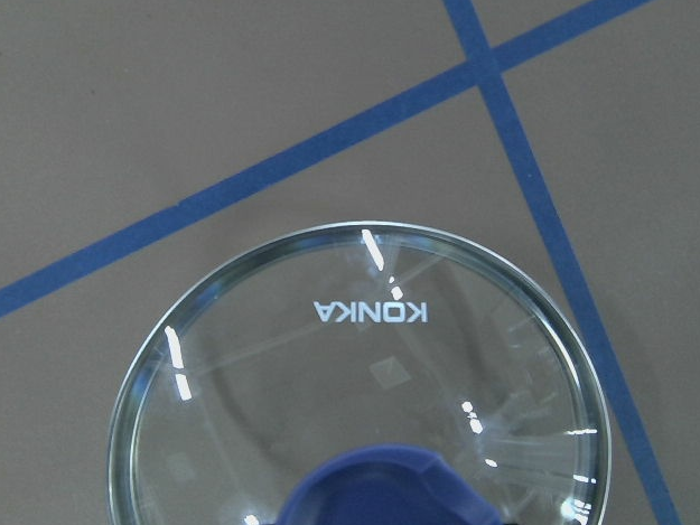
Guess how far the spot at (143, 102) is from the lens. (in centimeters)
It's roughly 20.0 cm from the lens.
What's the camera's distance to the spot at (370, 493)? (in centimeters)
It's 15.4 cm away.
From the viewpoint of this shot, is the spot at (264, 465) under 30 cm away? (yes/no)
yes
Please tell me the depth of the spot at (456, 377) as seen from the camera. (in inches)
The depth is 8.1 in.
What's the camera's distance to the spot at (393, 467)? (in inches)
6.4 in.
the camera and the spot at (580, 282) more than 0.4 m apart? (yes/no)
no
